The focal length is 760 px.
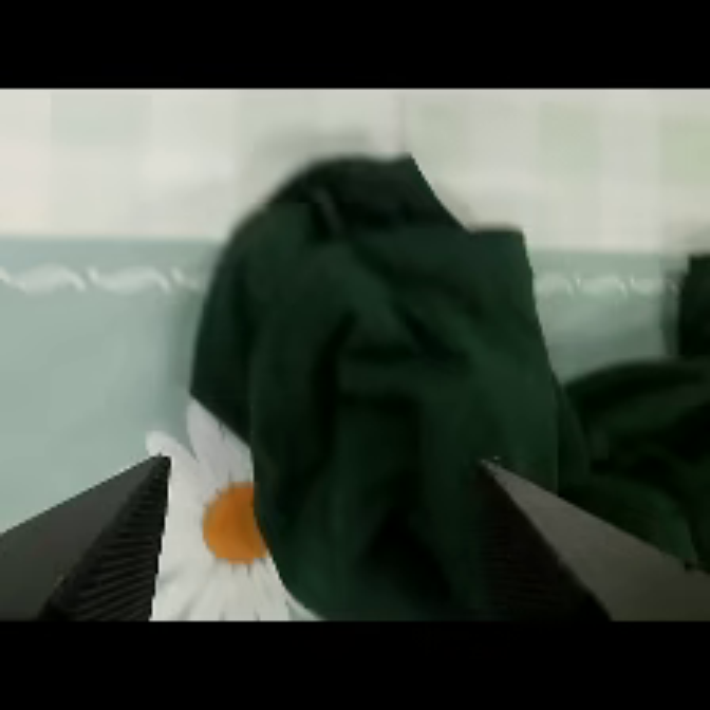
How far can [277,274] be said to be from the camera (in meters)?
0.33

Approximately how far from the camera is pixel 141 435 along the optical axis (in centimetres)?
32.6

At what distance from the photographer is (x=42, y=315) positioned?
312mm

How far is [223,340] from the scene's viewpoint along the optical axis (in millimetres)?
331

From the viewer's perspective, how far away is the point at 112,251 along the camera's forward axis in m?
0.32

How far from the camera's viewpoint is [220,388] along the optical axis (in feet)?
1.10

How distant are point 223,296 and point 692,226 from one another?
27.0 centimetres

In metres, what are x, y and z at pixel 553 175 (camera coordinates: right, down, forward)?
(0.115, -0.099, 0.393)

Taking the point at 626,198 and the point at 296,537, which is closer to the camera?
the point at 296,537

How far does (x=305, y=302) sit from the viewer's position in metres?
0.30

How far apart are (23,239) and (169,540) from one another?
0.462ft

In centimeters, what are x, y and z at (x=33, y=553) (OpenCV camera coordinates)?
(-3.3, 2.1, 8.4)

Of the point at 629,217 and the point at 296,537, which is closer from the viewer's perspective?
the point at 296,537

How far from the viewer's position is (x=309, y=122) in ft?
1.15

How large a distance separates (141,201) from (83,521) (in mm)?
253

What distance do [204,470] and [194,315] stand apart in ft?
0.23

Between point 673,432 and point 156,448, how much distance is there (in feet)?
0.84

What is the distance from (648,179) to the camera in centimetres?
41.4

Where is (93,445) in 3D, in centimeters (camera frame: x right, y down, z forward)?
(-10.0, 3.3, 32.0)

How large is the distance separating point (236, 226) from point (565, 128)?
0.605 ft
